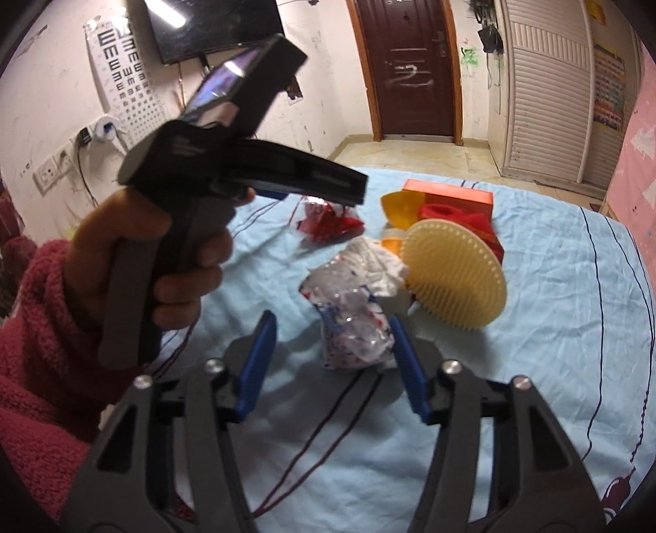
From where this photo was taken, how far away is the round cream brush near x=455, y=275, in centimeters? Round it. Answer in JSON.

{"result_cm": 13}

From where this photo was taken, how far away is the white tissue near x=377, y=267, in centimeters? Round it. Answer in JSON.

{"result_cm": 15}

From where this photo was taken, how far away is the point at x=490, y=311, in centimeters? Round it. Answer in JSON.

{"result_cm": 12}

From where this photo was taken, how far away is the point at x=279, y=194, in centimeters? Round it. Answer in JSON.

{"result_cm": 26}

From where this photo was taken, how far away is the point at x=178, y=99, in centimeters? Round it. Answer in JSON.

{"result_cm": 76}

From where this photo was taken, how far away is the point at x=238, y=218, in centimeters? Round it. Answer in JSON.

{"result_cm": 30}

